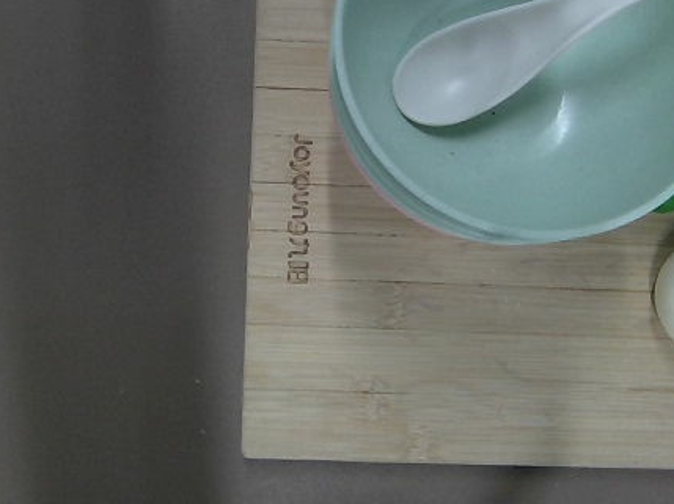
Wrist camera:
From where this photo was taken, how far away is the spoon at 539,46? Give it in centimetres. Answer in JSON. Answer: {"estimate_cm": 26.9}
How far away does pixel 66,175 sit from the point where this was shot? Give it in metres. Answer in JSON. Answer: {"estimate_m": 0.348}
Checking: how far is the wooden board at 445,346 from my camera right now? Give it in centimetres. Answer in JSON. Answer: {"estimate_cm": 35.3}
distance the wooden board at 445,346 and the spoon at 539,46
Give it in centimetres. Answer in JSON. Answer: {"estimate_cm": 15.0}
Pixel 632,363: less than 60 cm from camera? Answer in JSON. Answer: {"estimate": true}
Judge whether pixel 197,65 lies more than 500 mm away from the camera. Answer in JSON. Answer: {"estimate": false}
